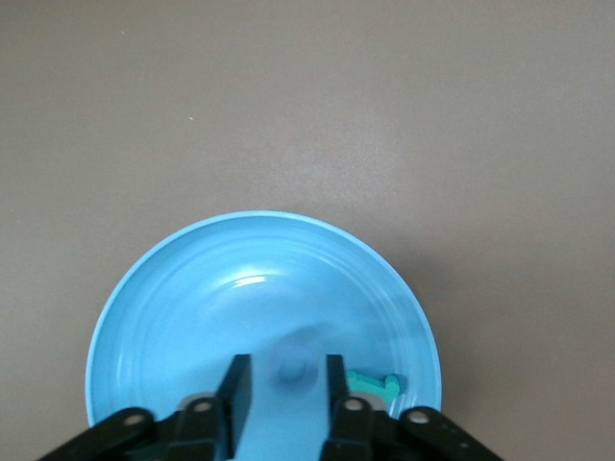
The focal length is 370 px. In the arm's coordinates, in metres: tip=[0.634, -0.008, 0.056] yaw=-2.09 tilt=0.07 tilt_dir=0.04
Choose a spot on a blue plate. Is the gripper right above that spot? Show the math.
Blue plate: at (282, 288)
Where the gripper would land: (297, 334)
Gap right in the picture ≈ -0.008 m
Gap up in the picture ≈ 0.028 m
Picture right, in the arm's axes = (cos(yaw), sin(yaw)) = (cos(-2.09), sin(-2.09)) = (-0.496, -0.868)
Picture up, in the arm's axes = (-sin(yaw), cos(yaw)) = (0.868, -0.496)
Move = gap right × picture right + gap up × picture up = -0.008 × (-0.496, -0.868) + 0.028 × (0.868, -0.496) = (0.028, -0.007) m
Target = tip + move = (0.634, -0.008) + (0.028, -0.007) = (0.662, -0.015) m
Distance to move = √(0.028² + (-0.007)²) = 0.029 m
Lined up (within 0.02 m)? 0.029 ≥ 0.02, so no
